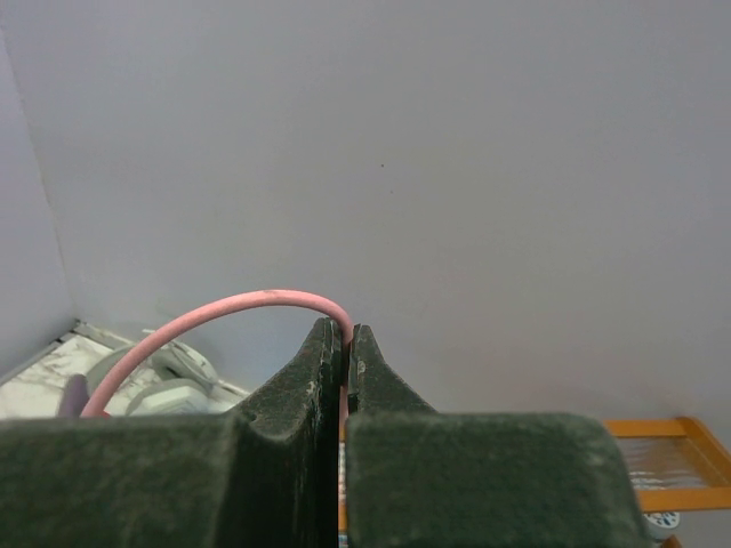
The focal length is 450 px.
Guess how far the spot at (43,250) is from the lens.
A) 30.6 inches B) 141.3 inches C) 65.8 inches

A

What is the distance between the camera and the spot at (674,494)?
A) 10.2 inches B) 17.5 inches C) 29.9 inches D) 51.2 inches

B

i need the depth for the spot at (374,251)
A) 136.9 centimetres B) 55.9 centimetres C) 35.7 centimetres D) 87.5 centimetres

B

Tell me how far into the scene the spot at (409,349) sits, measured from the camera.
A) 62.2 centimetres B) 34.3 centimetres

A

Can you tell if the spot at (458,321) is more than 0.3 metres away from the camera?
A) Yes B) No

A

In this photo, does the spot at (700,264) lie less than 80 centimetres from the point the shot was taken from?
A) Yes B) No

A

